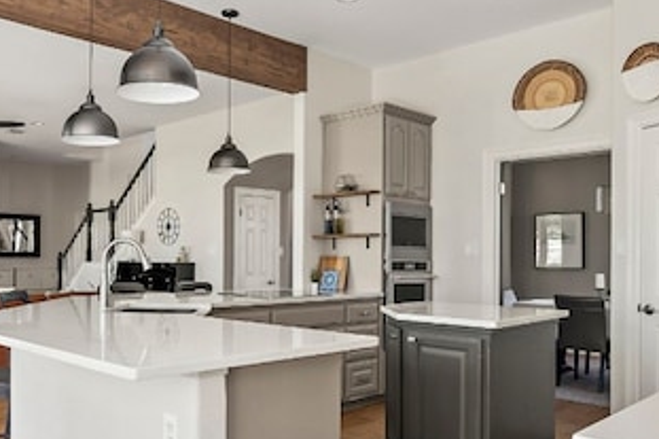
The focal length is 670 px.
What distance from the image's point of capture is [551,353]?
3.70 meters

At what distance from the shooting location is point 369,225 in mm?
5942

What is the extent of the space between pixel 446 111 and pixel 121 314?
4057mm

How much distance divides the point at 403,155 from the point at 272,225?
10.1ft

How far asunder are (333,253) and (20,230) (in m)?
7.34

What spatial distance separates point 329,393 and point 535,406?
1579mm

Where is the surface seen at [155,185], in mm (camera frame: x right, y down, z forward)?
(-2332, -447, 8756)

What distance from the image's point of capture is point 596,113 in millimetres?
5501

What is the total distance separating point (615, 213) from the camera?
475 cm

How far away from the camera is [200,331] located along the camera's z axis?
2453 millimetres

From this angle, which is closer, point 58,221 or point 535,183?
point 535,183

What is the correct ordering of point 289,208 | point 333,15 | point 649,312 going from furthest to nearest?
point 289,208 → point 333,15 → point 649,312

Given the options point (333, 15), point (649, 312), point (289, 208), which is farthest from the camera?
point (289, 208)

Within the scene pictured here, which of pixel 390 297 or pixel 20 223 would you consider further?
pixel 20 223

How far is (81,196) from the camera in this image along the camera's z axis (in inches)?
464

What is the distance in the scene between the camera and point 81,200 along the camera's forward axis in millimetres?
11789

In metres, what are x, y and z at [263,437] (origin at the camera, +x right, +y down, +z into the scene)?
(-0.21, 0.70, 2.11)

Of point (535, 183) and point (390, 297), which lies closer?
point (390, 297)

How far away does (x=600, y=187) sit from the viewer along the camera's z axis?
28.0 ft

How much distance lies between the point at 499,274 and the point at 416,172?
3.71 ft

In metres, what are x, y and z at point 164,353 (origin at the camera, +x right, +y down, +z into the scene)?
(-0.48, 0.39, 1.89)

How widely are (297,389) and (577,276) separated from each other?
721 cm

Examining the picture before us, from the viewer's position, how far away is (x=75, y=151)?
34.3ft
